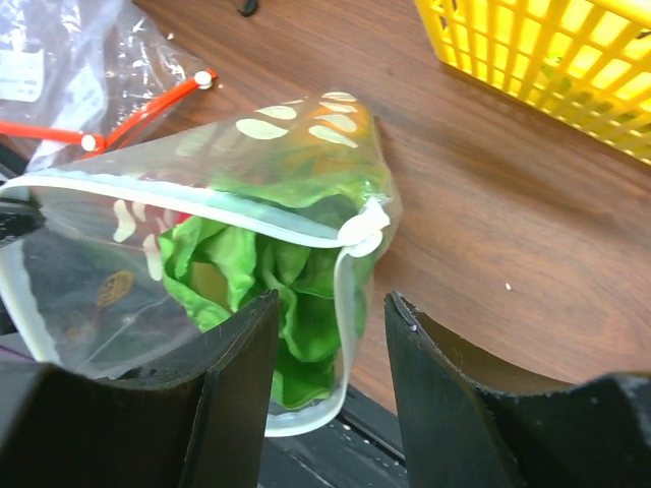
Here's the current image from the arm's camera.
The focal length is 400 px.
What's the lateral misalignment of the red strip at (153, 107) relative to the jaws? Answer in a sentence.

The left-right offset of the red strip at (153, 107) with respect to the end effector is 0.183 metres to the left.

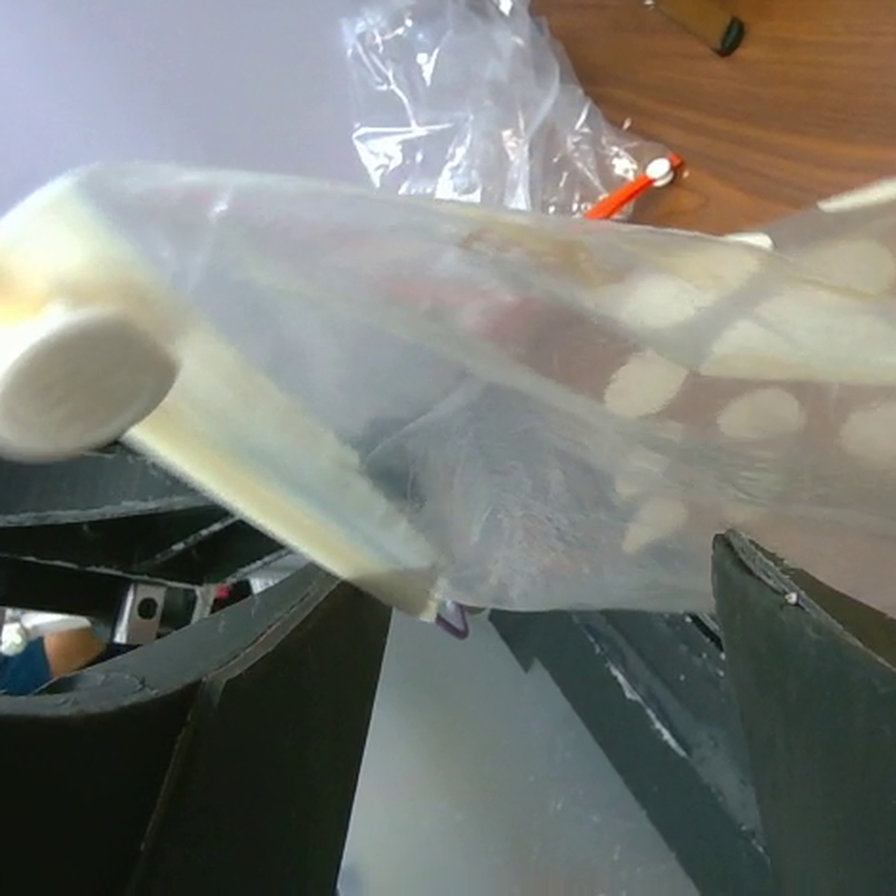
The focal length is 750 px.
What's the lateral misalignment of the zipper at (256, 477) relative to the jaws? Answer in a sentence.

The left-right offset of the zipper at (256, 477) with respect to the end effector is 0.042 metres to the left.

